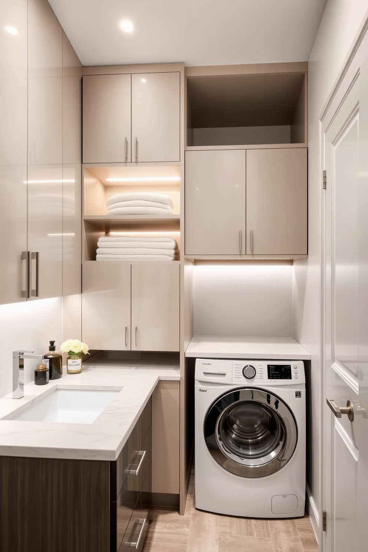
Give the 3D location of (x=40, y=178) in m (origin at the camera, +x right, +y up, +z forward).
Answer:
(-0.67, 0.46, 1.73)

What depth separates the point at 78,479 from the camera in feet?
4.26

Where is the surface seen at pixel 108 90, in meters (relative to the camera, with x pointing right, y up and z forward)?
(-0.47, 1.16, 2.31)

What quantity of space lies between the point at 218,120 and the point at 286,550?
2.85m

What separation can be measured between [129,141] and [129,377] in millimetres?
1432

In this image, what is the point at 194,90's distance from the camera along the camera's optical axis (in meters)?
2.52

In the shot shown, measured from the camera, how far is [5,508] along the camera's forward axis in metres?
1.31

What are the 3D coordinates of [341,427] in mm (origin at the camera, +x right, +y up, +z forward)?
(643, -617, 1505)

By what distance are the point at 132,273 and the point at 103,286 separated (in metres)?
0.21

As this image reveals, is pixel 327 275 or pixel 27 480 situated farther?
pixel 327 275

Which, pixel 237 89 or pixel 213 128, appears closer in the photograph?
pixel 237 89

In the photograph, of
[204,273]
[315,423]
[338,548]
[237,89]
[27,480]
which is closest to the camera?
[27,480]

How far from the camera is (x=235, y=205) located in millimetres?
2354

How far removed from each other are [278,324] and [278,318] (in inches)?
1.8

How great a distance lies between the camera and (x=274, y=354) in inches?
87.5

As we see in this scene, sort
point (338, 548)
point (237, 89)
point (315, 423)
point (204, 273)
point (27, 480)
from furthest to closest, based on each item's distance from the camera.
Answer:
point (204, 273)
point (237, 89)
point (315, 423)
point (338, 548)
point (27, 480)

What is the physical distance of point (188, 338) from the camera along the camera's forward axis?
8.20 ft

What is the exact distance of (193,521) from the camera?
213 cm

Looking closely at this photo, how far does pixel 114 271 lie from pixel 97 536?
4.54 feet

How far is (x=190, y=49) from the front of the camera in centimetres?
215

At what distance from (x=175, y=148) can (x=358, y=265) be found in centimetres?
141

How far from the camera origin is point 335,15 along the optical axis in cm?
161
